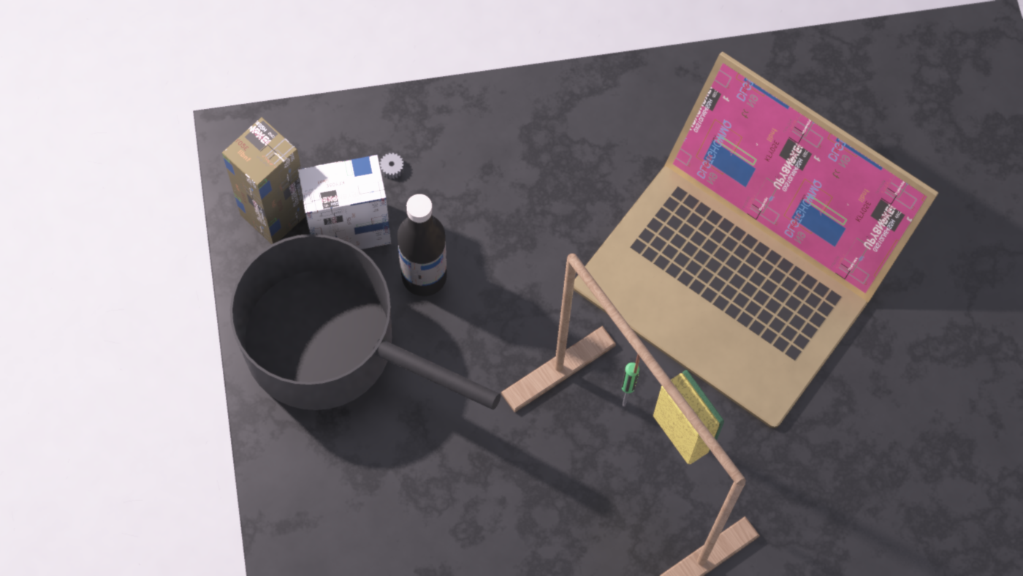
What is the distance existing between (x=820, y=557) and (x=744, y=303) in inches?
13.58

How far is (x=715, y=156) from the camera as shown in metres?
2.535

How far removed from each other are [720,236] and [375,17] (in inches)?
52.41

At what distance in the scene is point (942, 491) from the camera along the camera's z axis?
2444 mm

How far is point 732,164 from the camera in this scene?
2526mm

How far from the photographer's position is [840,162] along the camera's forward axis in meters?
2.435

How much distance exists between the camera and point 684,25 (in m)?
3.687

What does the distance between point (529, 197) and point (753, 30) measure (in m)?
1.246

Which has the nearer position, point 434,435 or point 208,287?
point 434,435

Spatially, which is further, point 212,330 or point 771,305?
point 212,330

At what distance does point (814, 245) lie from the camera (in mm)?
2521

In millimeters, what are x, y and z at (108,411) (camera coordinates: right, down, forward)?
(-712, 219, 3392)

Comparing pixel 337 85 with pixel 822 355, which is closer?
pixel 822 355

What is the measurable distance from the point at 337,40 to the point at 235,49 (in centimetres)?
19.5

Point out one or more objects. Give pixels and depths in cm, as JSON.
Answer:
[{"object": "pot", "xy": [324, 326], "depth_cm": 250.6}, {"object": "screwdriver", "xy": [629, 380], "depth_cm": 218.1}]

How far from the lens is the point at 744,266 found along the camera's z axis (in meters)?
2.536

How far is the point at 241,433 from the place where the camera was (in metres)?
2.456

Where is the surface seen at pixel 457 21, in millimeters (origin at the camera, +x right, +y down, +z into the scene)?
(-104, -511, 3682)
